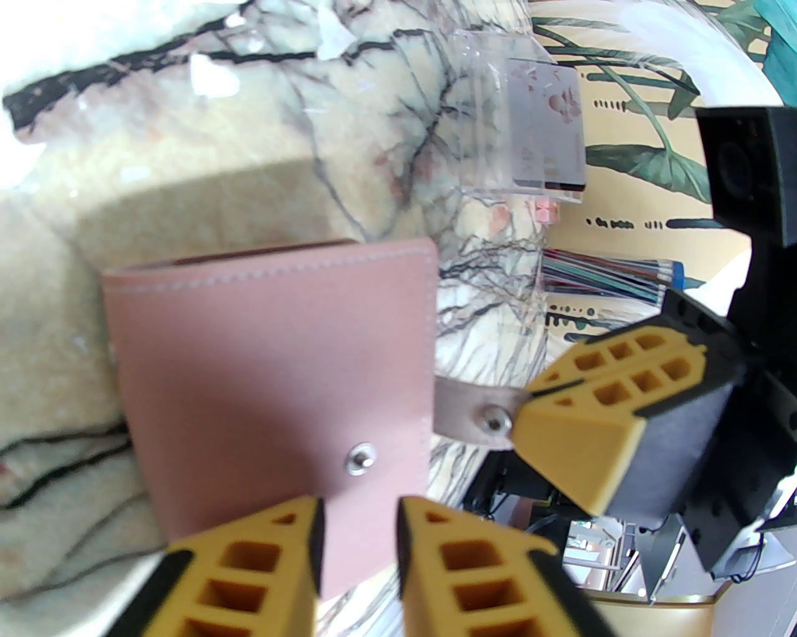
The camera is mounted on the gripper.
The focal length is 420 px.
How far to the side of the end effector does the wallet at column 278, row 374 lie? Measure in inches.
left by 0.4in
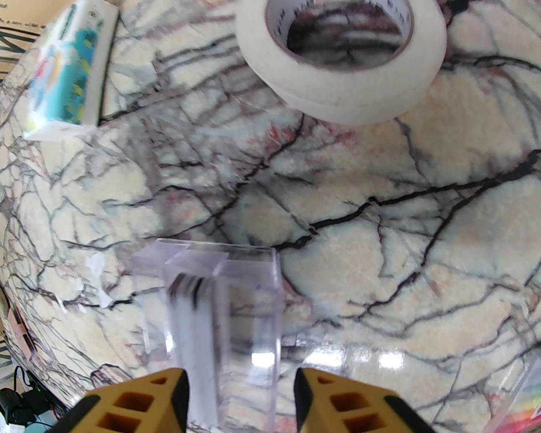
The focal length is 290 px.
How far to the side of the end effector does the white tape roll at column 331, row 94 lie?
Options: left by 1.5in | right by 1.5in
right by 1.5in
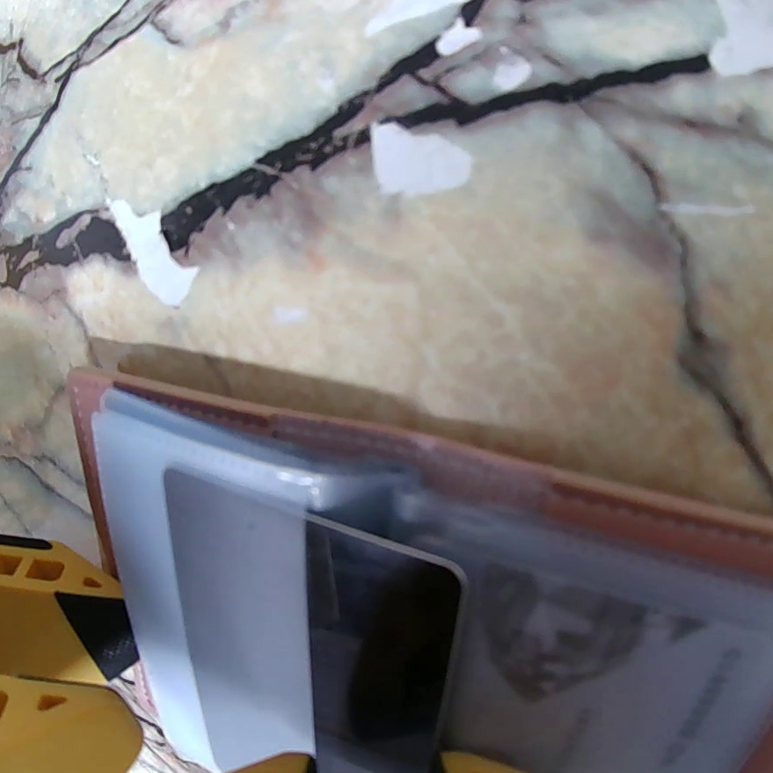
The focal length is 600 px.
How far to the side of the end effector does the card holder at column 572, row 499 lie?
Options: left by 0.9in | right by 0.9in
right by 0.9in
